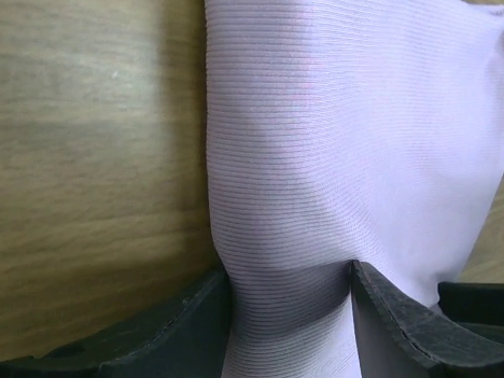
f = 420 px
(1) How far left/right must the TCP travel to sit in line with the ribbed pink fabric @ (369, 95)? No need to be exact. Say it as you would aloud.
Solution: right three centimetres
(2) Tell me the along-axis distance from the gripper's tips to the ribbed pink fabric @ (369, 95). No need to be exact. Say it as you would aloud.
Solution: six centimetres
